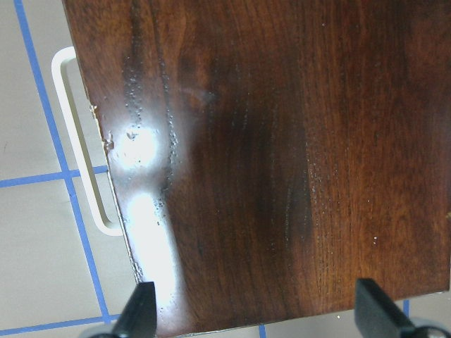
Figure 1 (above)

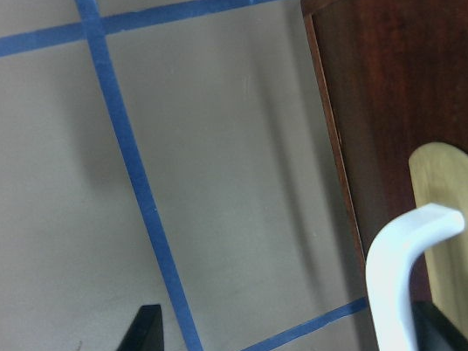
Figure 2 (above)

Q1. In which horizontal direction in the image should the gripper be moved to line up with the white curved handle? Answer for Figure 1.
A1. left

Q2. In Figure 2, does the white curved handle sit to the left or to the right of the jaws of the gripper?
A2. right

